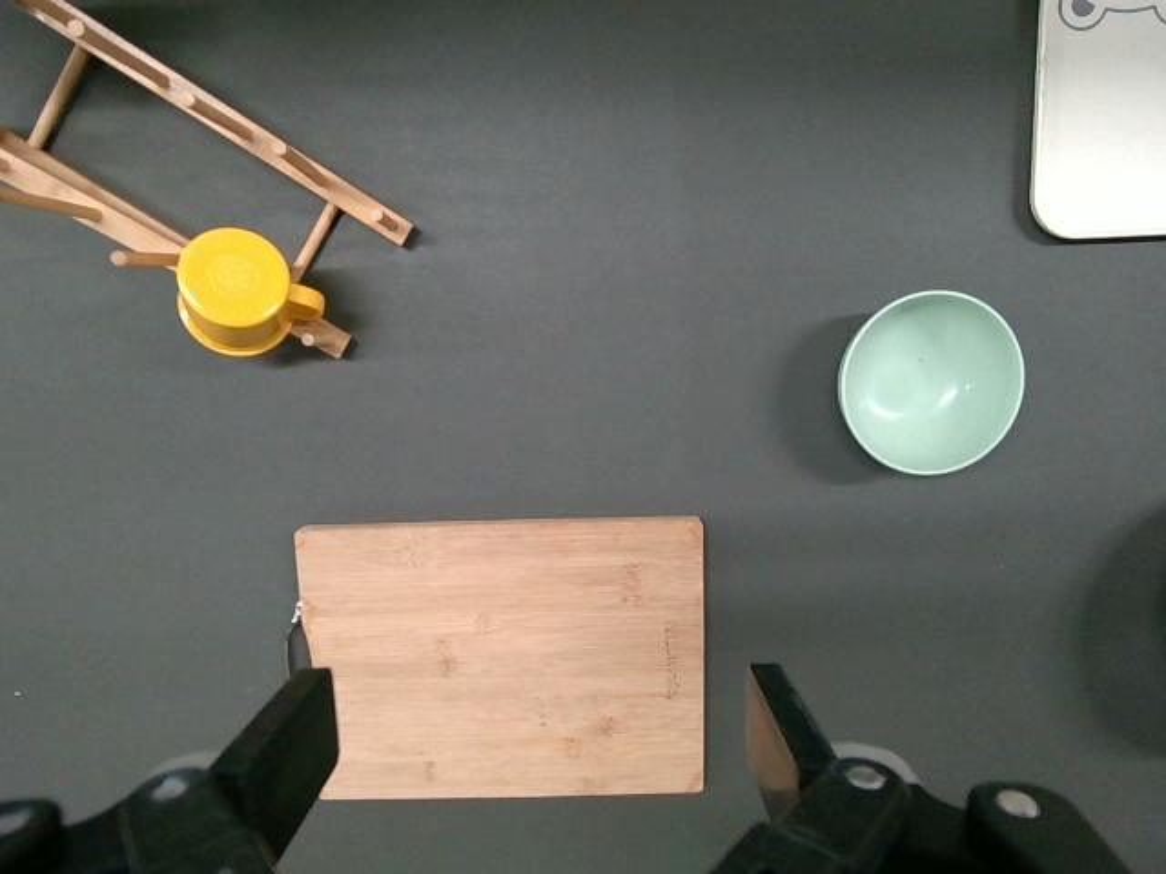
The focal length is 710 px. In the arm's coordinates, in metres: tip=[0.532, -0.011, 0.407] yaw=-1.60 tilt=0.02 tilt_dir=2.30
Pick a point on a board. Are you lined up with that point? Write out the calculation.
Board: pixel (501, 658)
Spot straight below the gripper: (585, 467)
Error right in the image ≈ -0.071 m
Error up in the image ≈ -0.158 m
Image right, in the arm's axes = (cos(yaw), sin(yaw)) = (cos(-1.60), sin(-1.60)) = (-0.029, -1.000)
Image up, in the arm's axes = (-sin(yaw), cos(yaw)) = (1.000, -0.029)
Move = error right × image right + error up × image up = -0.071 × (-0.029, -1.000) + (-0.158) × (1.000, -0.029) = (-0.156, 0.076) m
New position = tip + move = (0.532, -0.011) + (-0.156, 0.076) = (0.376, 0.065) m
Length of the move = √((-0.156)² + 0.076²) = 0.174 m
Lined up (within 0.02 m)? 0.174 ≥ 0.02, so no
